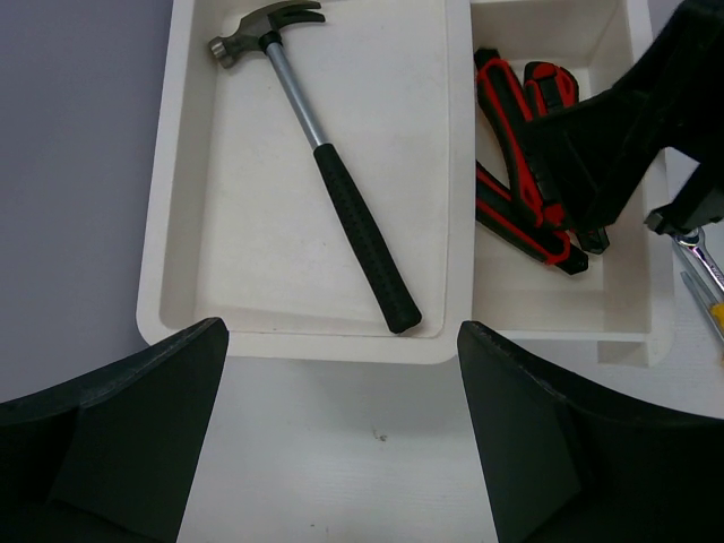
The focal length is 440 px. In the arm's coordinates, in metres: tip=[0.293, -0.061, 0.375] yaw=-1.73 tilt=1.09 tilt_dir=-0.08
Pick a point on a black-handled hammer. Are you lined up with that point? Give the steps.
Black-handled hammer: at (339, 204)
Going straight down, the gripper lands at: (375, 346)
Error right in the image ≈ -0.021 m
Error up in the image ≈ 0.087 m
Image right, in the arm's axes = (cos(yaw), sin(yaw)) = (cos(-1.73), sin(-1.73)) = (-0.159, -0.987)
Image up, in the arm's axes = (-sin(yaw), cos(yaw)) = (0.987, -0.159)
Move = error right × image right + error up × image up = -0.021 × (-0.159, -0.987) + 0.087 × (0.987, -0.159) = (0.089, 0.007) m
Goal = tip + move = (0.293, -0.061) + (0.089, 0.007) = (0.382, -0.054) m
Distance to move = √(0.089² + 0.007²) = 0.089 m
Lined up (within 0.02 m)? 0.089 ≥ 0.02, so no
